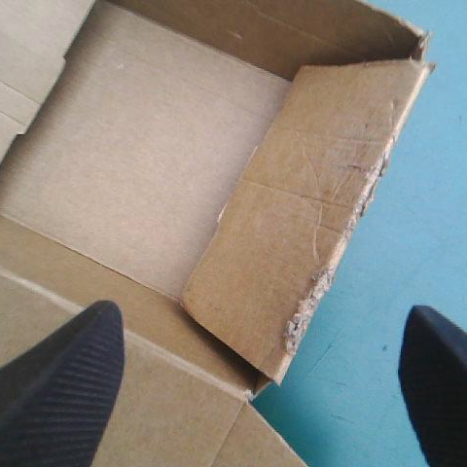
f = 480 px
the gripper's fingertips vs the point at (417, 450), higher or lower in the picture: Higher.
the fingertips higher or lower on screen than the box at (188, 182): Lower.
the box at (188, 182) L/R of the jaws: Left.
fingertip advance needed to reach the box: 9 inches.
